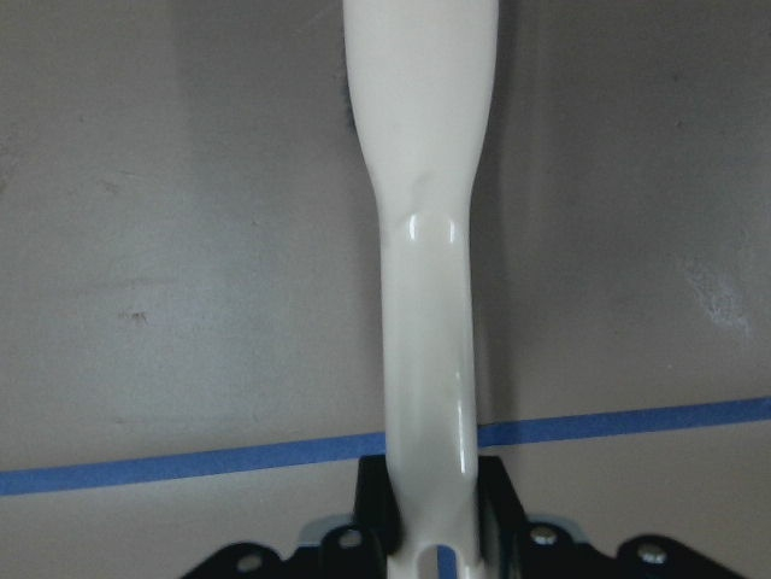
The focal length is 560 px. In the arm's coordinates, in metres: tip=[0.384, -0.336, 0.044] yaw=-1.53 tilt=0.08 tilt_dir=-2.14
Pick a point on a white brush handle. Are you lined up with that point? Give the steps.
White brush handle: at (418, 54)
Spot straight below the gripper: (429, 491)
Offset right in the image ≈ -0.002 m
Offset up in the image ≈ 0.117 m
Image right, in the arm's axes = (cos(yaw), sin(yaw)) = (cos(-1.53), sin(-1.53)) = (0.041, -0.999)
Image up, in the arm's axes = (-sin(yaw), cos(yaw)) = (0.999, 0.041)
Move = offset right × image right + offset up × image up = -0.002 × (0.041, -0.999) + 0.117 × (0.999, 0.041) = (0.117, 0.007) m
Goal = tip + move = (0.384, -0.336) + (0.117, 0.007) = (0.501, -0.329) m
Distance to move = √(0.117² + 0.007²) = 0.117 m
Lined up (within 0.02 m)? 0.117 ≥ 0.02, so no
